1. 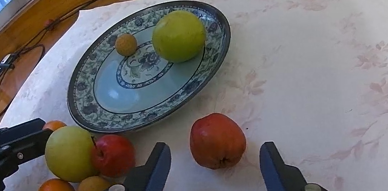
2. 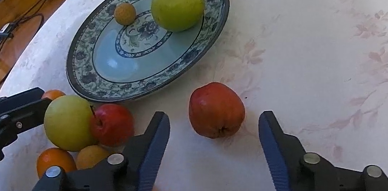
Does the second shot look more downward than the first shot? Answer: Yes
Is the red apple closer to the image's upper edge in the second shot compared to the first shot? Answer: Yes
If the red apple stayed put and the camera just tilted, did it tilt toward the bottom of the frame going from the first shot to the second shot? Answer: Yes
